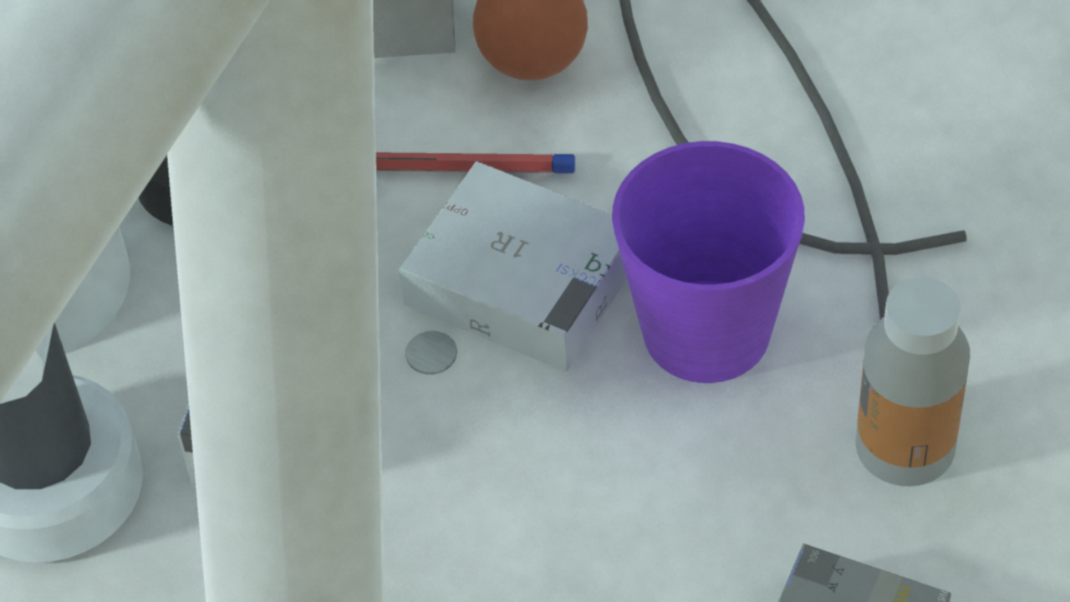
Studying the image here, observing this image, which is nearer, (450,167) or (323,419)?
(323,419)

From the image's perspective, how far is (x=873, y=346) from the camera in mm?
1027

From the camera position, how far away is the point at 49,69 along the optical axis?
24.55 inches

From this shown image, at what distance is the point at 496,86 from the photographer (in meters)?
1.228

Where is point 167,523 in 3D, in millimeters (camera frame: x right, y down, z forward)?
(-161, 97, 1081)

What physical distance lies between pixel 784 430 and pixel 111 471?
0.295 meters

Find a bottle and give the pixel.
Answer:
(913, 385)

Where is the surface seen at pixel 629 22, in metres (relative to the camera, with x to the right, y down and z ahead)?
(0.048, -0.140, 1.242)

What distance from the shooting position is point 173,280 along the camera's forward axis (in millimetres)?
1163

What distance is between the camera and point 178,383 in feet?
3.697

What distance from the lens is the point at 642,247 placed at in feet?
3.627

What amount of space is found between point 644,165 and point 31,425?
0.285 meters

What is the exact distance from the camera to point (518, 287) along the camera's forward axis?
1.115m

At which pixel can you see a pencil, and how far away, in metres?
(470, 159), 1.188 metres

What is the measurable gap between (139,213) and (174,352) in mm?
87

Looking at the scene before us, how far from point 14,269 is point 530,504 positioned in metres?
0.481

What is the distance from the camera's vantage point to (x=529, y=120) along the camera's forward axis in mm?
1213

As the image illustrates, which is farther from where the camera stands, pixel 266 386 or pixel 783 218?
pixel 783 218

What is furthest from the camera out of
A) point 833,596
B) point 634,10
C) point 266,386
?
point 634,10
